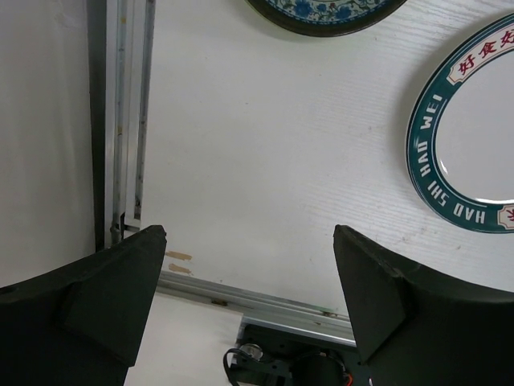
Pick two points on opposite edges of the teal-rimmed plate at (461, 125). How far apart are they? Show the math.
True size ≈ 15.0 cm
Opposite edges: (460, 47), (460, 226)
Size in pixels = 226 - 47 = 179 px
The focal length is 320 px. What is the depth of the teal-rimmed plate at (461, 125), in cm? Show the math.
Depth = focal length * true size / size in pixels = 320 * 15.0 / 179 = 26.8 cm
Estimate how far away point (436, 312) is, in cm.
6.3
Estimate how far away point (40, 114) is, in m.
0.285
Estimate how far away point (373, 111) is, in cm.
26.9
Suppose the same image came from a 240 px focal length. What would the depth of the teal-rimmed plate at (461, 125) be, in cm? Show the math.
Depth = focal length * true size / size in pixels = 240 * 15.0 / 179 = 20.1 cm
